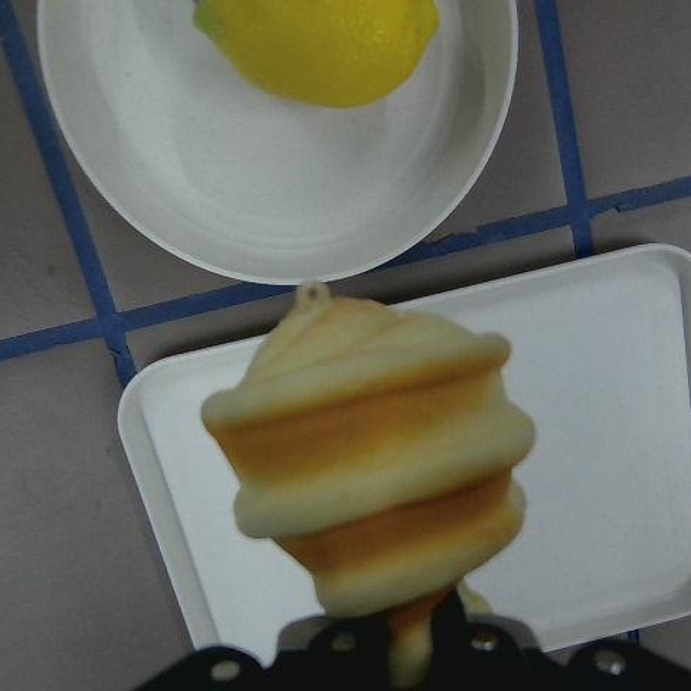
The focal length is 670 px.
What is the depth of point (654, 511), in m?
0.380
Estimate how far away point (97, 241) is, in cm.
32.1
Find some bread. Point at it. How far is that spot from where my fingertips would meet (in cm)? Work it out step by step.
Where the fingertips would meet: pixel (393, 586), depth ~ 16.0 cm
Bread: pixel (372, 435), depth ~ 10.8 cm
Forward = object depth - fingertip depth = 10.8 - 16.0 = -5.2 cm
Right of the fingertips ~ -0.7 cm
Down from the fingertips ~ -4.3 cm
Total distance = sqrt(forward**2 + right**2 + down**2) = sqrt((-5.2)**2 + (-0.7)**2 + (-4.3)**2) = 6.8 cm
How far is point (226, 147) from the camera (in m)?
0.310
